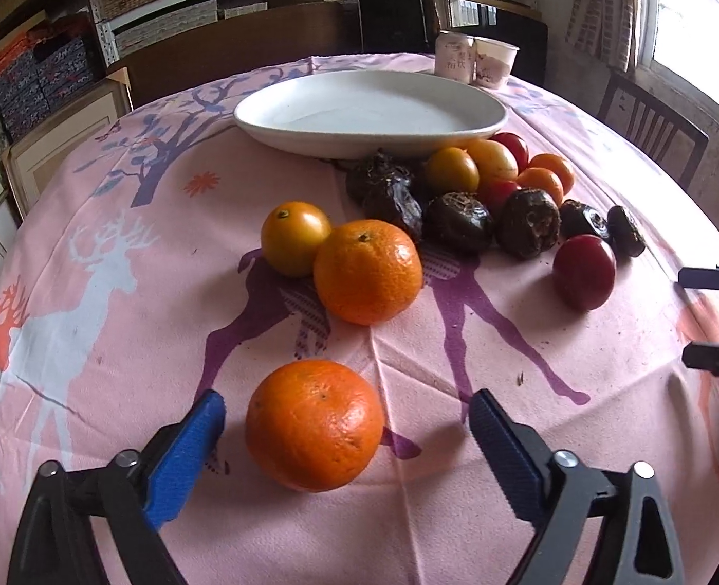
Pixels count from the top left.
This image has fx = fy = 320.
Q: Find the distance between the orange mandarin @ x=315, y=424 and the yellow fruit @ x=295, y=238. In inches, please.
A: 3.3 in or so.
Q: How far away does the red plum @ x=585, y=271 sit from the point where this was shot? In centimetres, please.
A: That's 13.2 cm.
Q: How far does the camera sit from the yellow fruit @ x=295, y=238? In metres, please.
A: Estimated at 0.139 m.
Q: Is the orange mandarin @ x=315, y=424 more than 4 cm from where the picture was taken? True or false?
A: True
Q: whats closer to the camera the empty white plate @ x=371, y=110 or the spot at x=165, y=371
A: Should be the spot at x=165, y=371.
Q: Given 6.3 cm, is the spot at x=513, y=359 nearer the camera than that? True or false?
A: False
